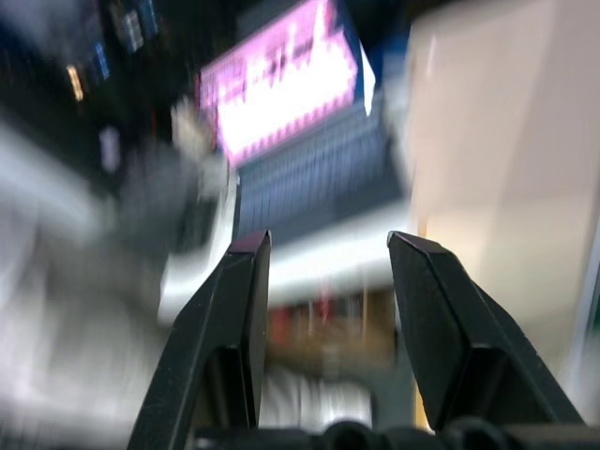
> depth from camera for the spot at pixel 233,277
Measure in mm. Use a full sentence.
The spot at pixel 233,277 has a depth from the camera of 76 millimetres.
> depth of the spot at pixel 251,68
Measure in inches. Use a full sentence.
The z-distance from the camera to the spot at pixel 251,68 is 27.4 inches.
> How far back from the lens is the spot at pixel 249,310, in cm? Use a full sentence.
Relative to the camera, the spot at pixel 249,310 sits at a depth of 6.9 centimetres.
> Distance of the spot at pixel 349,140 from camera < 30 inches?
Yes
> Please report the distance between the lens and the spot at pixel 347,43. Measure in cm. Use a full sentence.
Relative to the camera, the spot at pixel 347,43 sits at a depth of 63.6 centimetres.
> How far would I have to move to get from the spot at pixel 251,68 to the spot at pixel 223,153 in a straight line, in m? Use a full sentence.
Measured point to point, the spot at pixel 251,68 and the spot at pixel 223,153 are 0.171 metres apart.
